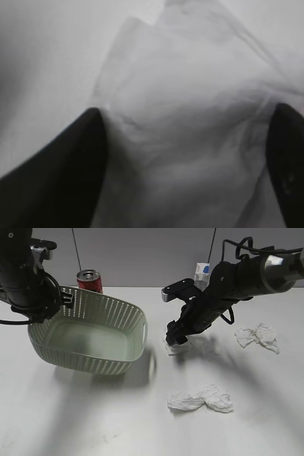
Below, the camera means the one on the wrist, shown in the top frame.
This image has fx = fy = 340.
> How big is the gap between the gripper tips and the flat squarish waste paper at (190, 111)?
~1.1 cm
